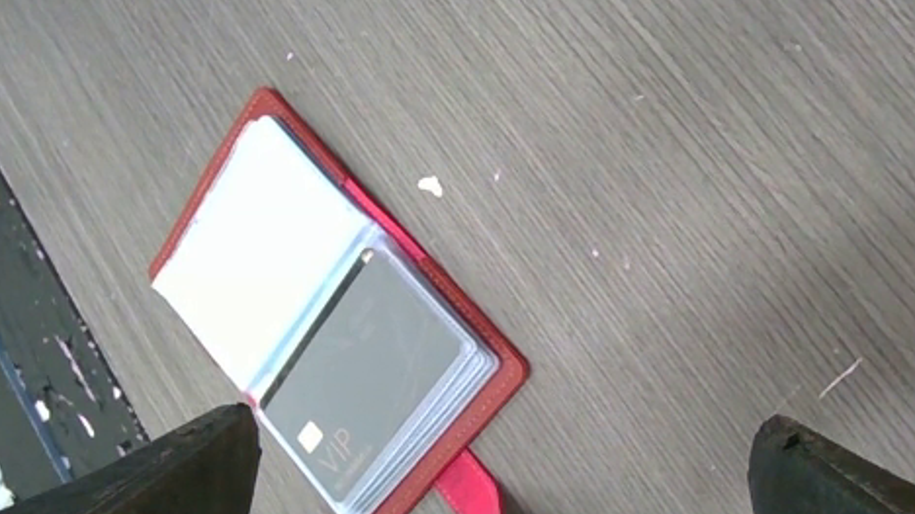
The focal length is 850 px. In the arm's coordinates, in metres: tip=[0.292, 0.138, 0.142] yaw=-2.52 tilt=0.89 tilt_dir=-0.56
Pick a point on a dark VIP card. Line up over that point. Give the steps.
Dark VIP card: at (378, 350)
Where the gripper would land: (684, 361)
Error right in the picture ~ -0.110 m
Error up in the picture ~ -0.001 m
Picture right, in the arm's axes = (cos(yaw), sin(yaw)) = (cos(-2.52), sin(-2.52)) = (-0.813, -0.582)
Picture up, in the arm's axes = (-sin(yaw), cos(yaw)) = (0.582, -0.813)
Move = error right * picture right + error up * picture up = -0.110 * (-0.813, -0.582) + (-0.001) * (0.582, -0.813) = (0.089, 0.065) m
Goal = tip + move = (0.292, 0.138) + (0.089, 0.065) = (0.381, 0.203) m
Length of the move = sqrt(0.089**2 + 0.065**2) = 0.110 m
Lined up already (within 0.02 m)? 0.110 >= 0.02, so no
